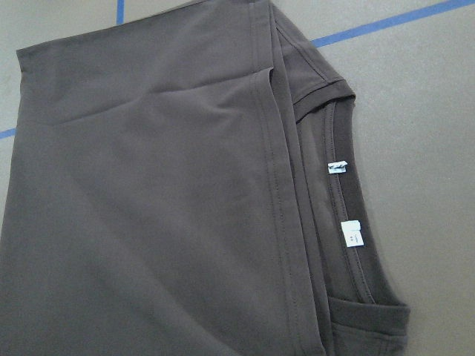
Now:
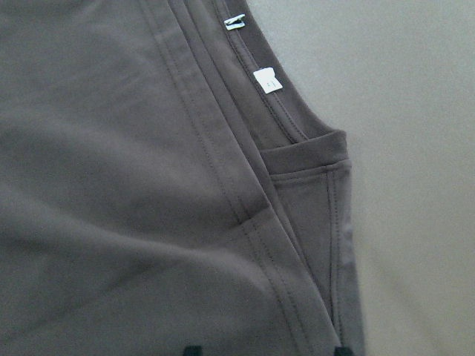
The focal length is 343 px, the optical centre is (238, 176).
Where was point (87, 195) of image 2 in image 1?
[189, 287]
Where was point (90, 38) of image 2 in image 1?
[218, 151]
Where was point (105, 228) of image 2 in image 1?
[196, 320]
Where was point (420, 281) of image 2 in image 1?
out of view
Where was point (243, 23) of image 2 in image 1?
[344, 169]
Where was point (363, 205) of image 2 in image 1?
out of view
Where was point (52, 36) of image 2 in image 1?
[191, 142]
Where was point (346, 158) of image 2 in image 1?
[402, 334]
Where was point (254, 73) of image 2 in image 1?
[342, 223]
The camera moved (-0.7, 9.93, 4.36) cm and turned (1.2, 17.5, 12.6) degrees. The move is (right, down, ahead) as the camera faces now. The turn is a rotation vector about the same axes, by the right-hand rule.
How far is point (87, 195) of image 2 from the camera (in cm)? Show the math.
Match in image 1: (189, 287)
Lens distortion: small
Without the rotation = (189, 287) rotated by (-1.2, -17.5, -12.6) degrees = (104, 326)
Shift in y = 326 − 195 = 131 px
Pixels from centre = 326 − 176 = 150 px
Depth = (focal length × move down − pixels from centre × move ahead) / shift = (343 × 9.93 − 150 × 4.36) / 131 = (3405.99 − 654) / 131 = 2751.99 / 131 = 21.0 cm
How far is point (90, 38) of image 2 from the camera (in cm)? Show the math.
Match in image 1: (218, 151)
Lens distortion: small
Without the rotation = (218, 151) rotated by (-1.2, -17.5, -12.6) degrees = (104, 174)
Shift in y = 174 − 38 = 136 px
Pixels from centre = 174 − 176 = -2 px
Depth = (focal length × move down − pixels from centre × move ahead) / shift = (343 × 9.93 − (-2) × 4.36) / 136 = (3405.99 − (-8.72)) / 136 = 3414.71 / 136 = 25.1 cm
